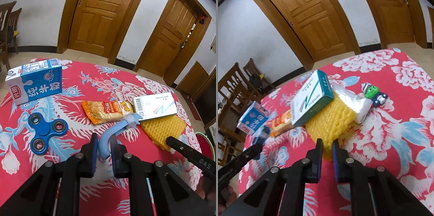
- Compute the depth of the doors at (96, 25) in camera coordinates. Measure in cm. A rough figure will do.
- approx. 125 cm
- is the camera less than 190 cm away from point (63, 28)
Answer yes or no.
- yes
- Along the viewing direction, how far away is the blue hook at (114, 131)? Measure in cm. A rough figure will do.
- approx. 12 cm
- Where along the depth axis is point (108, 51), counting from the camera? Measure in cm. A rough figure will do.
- approx. 160 cm
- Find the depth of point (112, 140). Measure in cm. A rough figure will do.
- approx. 11 cm
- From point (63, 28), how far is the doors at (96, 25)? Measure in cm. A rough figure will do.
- approx. 54 cm
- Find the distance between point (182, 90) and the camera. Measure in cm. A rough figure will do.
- approx. 194 cm
